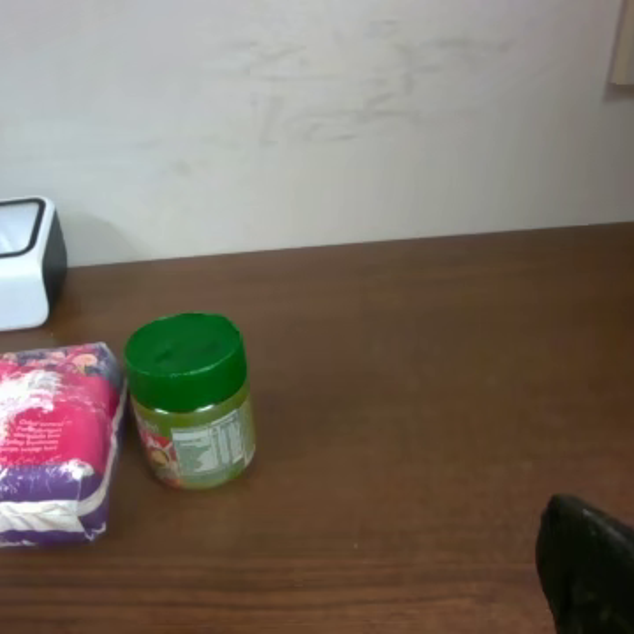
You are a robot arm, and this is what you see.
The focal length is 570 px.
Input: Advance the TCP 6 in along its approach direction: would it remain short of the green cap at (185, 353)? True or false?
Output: True.
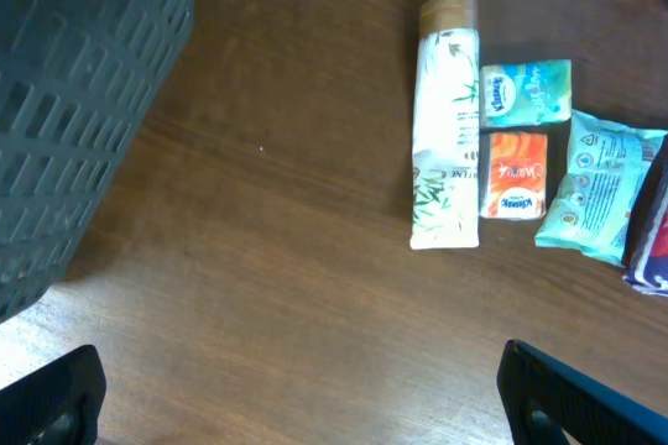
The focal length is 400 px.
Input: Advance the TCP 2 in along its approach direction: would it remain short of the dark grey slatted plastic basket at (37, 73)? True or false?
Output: True.
